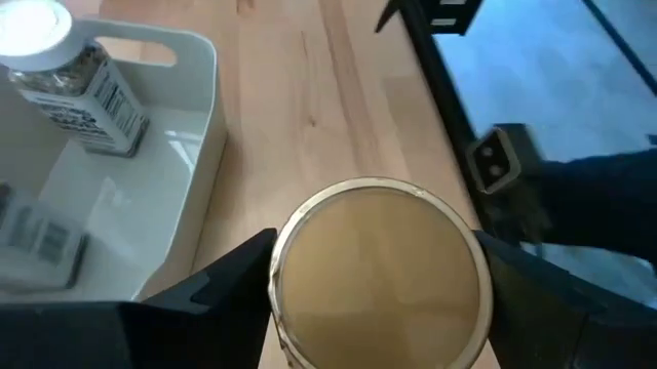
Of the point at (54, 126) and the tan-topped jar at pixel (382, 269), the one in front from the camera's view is the tan-topped jar at pixel (382, 269).
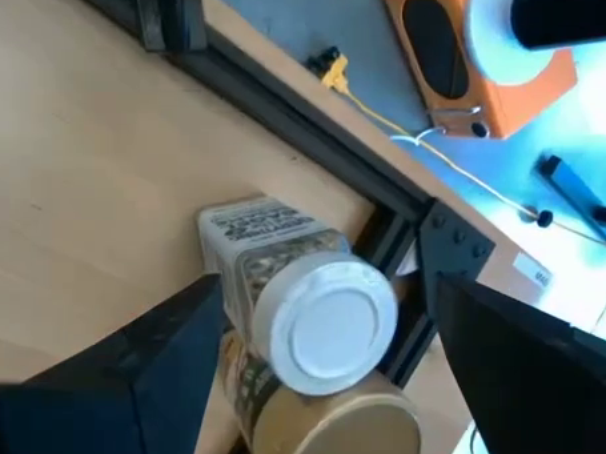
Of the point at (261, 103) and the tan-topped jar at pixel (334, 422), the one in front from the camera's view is the tan-topped jar at pixel (334, 422).
